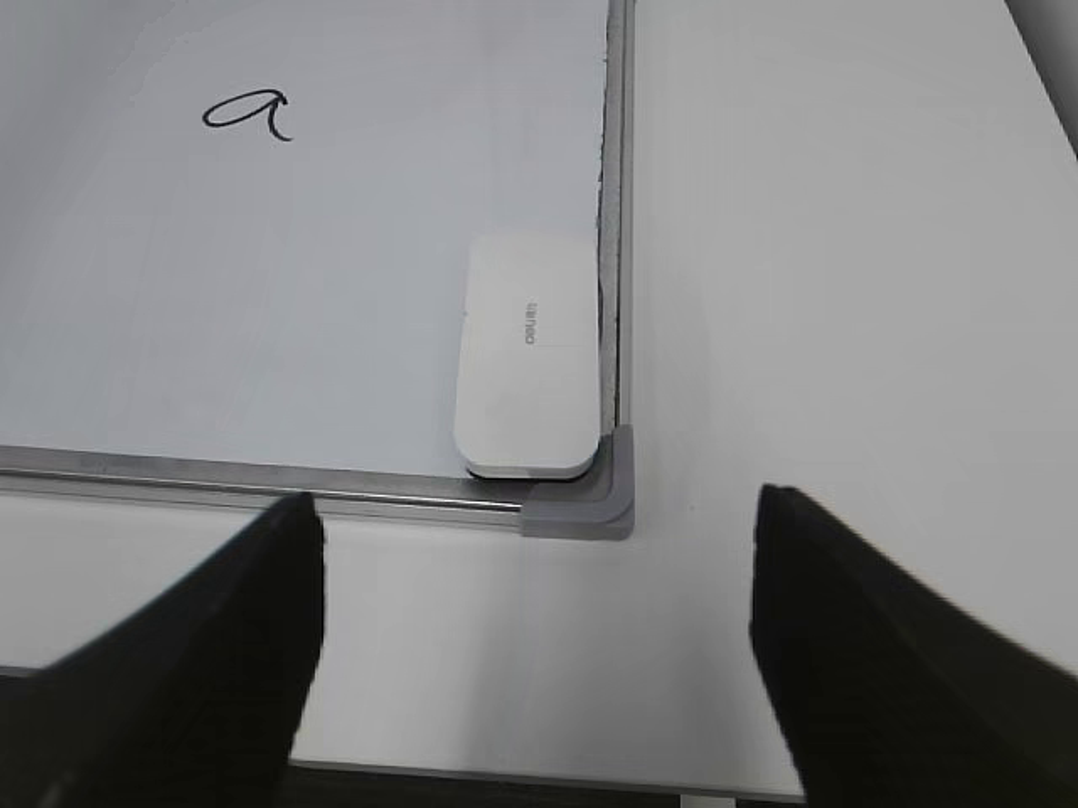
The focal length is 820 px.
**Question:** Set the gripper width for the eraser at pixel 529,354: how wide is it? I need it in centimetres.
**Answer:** 6.1

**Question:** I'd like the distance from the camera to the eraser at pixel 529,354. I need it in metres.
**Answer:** 0.358

